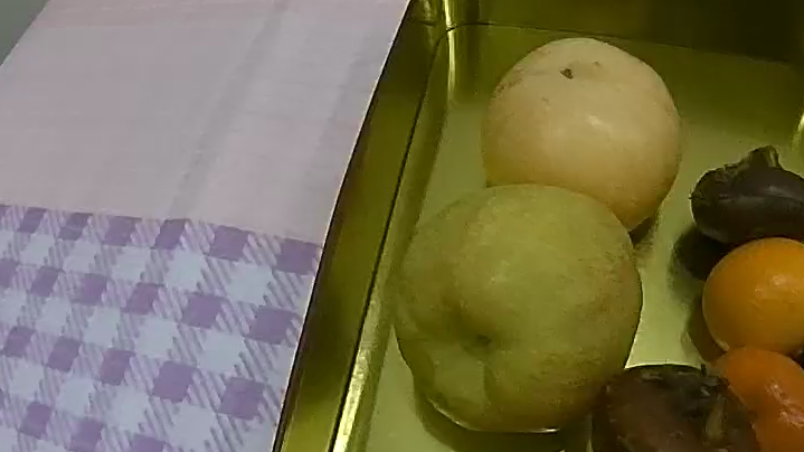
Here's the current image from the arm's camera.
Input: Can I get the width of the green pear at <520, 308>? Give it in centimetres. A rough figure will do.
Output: Around 6 centimetres.
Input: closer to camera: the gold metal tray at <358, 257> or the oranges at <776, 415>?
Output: The oranges.
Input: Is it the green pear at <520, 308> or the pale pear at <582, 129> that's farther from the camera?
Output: The pale pear.
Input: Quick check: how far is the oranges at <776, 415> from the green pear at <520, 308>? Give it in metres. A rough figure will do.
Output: Around 0.07 metres.
